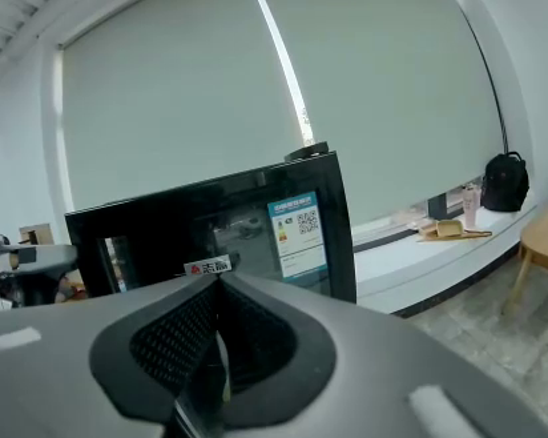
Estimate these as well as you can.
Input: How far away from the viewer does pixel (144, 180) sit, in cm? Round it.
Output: 105 cm
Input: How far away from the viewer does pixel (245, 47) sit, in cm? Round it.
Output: 89 cm
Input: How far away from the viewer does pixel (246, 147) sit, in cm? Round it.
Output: 105 cm
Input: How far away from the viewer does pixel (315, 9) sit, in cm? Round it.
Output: 84 cm
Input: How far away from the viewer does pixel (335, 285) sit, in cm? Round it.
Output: 30 cm
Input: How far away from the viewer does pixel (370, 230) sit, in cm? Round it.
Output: 143 cm
